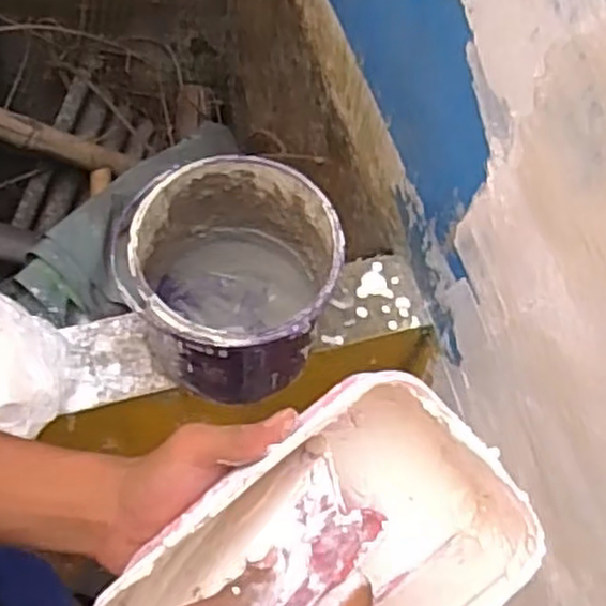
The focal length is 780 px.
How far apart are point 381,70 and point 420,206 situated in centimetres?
15.8

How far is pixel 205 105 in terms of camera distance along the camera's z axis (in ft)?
5.507

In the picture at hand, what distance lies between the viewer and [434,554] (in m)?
0.415

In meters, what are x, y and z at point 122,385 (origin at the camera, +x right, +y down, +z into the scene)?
(-0.191, 0.087, 0.811)

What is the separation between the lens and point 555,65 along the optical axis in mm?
541

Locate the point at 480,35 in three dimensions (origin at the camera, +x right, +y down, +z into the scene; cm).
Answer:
(13.8, -21.1, 62.5)

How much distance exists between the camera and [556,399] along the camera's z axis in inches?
25.83

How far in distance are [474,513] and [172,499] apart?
0.154m

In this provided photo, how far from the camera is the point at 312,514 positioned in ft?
1.123

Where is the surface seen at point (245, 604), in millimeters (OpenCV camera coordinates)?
(-23, 116, 306)

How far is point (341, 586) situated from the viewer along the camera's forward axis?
0.985ft

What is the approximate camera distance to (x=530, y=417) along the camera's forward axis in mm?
702

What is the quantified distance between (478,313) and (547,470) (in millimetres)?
155

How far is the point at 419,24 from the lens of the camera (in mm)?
761

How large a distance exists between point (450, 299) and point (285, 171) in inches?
8.64

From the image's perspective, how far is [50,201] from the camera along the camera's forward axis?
4.641ft

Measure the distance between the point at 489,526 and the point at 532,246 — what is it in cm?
29.3
